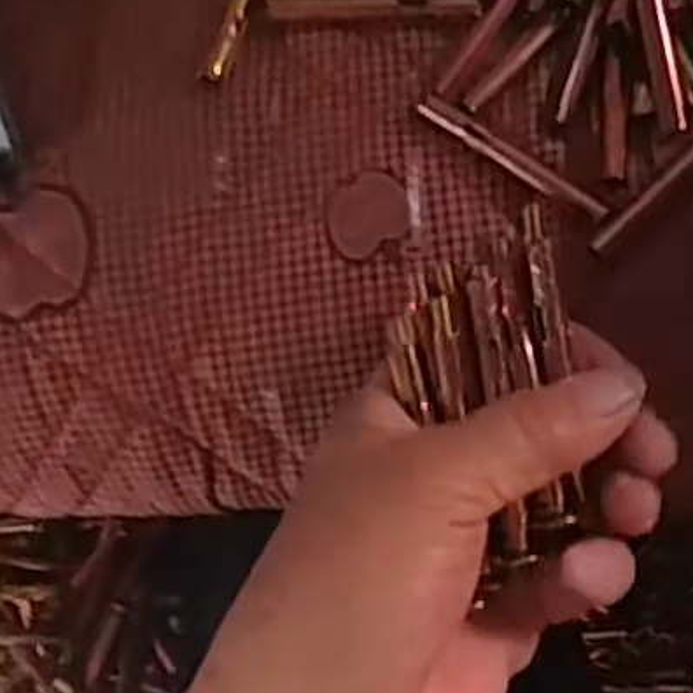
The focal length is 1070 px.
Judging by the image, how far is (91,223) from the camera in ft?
0.95

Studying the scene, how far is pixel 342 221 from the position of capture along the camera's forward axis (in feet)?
0.96

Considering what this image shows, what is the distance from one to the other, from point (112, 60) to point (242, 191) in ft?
0.18

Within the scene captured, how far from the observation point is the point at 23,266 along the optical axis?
0.30 m

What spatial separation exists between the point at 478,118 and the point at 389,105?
0.081ft

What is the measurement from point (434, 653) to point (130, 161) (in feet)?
0.51

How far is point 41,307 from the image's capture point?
29.2cm

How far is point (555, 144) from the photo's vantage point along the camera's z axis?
0.29 metres

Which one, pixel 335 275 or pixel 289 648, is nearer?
pixel 289 648

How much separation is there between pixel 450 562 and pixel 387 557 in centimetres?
1.6

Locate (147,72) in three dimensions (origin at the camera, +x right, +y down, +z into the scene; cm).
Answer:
(-5.5, -7.6, 30.1)

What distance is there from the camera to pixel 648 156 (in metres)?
0.28

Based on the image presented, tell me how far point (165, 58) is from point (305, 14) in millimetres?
41

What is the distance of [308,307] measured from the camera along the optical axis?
0.29 meters

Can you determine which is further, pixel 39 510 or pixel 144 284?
pixel 39 510

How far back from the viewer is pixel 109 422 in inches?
11.90

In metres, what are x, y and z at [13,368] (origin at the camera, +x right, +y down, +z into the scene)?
(-0.091, 0.006, 0.293)

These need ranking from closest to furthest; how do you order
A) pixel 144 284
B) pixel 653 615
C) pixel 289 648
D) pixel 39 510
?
1. pixel 289 648
2. pixel 144 284
3. pixel 39 510
4. pixel 653 615

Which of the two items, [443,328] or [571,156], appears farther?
[571,156]

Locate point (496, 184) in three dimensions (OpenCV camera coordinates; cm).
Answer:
(4.1, -4.4, 29.1)

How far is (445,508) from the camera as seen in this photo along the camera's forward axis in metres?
0.22

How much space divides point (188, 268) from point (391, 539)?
112mm

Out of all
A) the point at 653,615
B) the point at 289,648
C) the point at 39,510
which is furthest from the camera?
the point at 653,615
